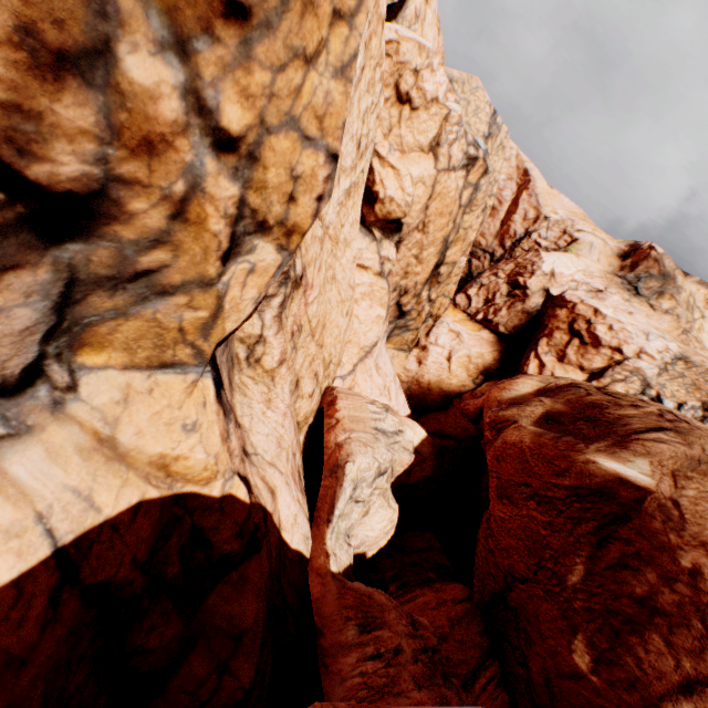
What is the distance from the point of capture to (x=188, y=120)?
4945 millimetres

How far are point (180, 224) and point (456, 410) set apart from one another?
103 feet

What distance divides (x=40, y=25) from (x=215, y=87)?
1927 millimetres

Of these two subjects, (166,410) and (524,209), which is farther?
(524,209)

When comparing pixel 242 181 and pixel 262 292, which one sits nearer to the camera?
pixel 242 181

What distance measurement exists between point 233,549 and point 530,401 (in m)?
16.1

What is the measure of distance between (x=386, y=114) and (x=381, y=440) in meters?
17.6

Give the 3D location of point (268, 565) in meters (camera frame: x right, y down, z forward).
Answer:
(-2.33, 5.76, 9.63)

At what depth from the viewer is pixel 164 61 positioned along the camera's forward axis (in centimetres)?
431

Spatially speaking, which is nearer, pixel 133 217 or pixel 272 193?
pixel 133 217

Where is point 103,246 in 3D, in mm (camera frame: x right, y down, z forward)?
(-3923, -1689, 5543)

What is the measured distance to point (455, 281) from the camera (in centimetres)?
3269

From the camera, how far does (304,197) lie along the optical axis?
7559 mm

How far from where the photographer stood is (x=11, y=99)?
3.64 metres

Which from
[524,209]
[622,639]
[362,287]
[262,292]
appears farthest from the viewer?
[524,209]

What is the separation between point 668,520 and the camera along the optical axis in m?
10.2

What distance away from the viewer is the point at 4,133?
3844mm

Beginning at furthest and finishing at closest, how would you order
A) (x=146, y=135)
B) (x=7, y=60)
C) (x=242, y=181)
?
(x=242, y=181) → (x=146, y=135) → (x=7, y=60)

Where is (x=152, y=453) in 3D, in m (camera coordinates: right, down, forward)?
(-4.34, 2.13, 7.61)

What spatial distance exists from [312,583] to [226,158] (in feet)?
38.3

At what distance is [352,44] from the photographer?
611 cm

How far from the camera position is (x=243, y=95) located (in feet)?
17.3

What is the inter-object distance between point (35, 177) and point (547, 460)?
51.2 feet
